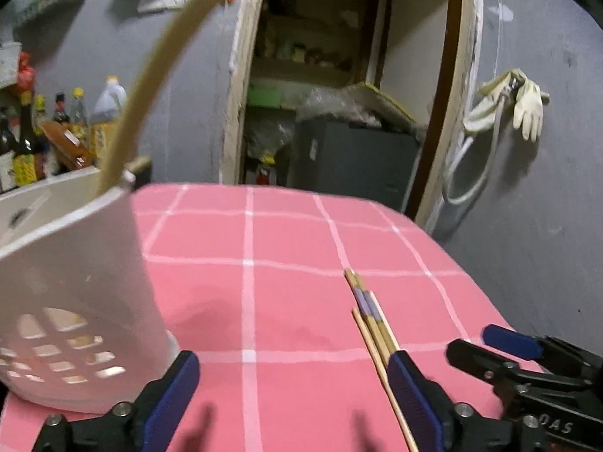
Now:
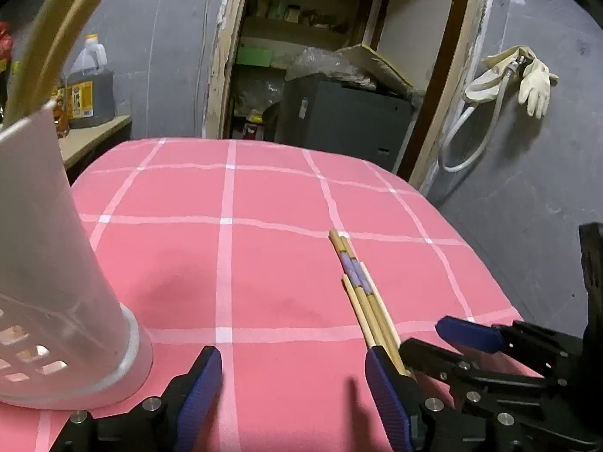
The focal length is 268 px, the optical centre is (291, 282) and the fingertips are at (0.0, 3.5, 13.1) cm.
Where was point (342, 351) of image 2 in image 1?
[349, 370]
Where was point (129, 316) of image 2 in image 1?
[170, 338]
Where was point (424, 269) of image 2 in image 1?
[424, 299]
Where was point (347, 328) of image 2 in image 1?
[355, 350]
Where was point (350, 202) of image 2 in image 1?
[356, 242]
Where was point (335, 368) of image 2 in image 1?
[343, 385]
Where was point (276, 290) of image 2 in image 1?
[292, 320]
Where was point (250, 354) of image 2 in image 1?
[271, 372]
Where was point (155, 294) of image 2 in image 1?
[189, 322]
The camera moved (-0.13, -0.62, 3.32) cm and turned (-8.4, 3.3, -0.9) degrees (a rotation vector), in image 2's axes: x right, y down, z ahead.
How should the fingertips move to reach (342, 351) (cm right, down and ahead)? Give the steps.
Same point in image 1: (349, 370)
Lens distortion: too large to triangulate
Estimated depth ≈ 15.6 cm
Right of the camera ≈ 3.1 cm
Down from the camera ≈ 4.2 cm
From the fingertips = (right, down, depth) − fingertips = (3.1, 4.2, 15.6) − (0.0, 3.5, 13.1) = (3.1, 0.7, 2.5) cm
Between the fingers? no
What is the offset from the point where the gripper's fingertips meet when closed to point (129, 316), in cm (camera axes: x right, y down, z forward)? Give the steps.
Same point in image 1: (170, 338)
Lens distortion: too large to triangulate
Estimated depth ≈ 11.7 cm
Right of the camera ≈ -8.2 cm
Down from the camera ≈ 1.7 cm
From the fingertips = (right, down, depth) − fingertips = (-8.2, 1.7, 11.7) − (0.0, 3.5, 13.1) = (-8.2, -1.8, -1.4) cm
Between the fingers? no
